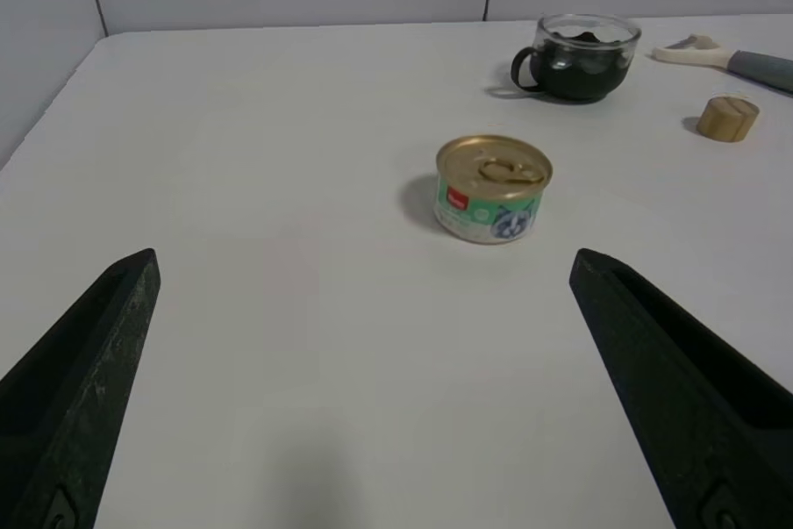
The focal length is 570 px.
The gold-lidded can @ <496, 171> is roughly 0.058 metres across.
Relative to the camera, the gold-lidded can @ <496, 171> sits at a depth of 0.333 metres.
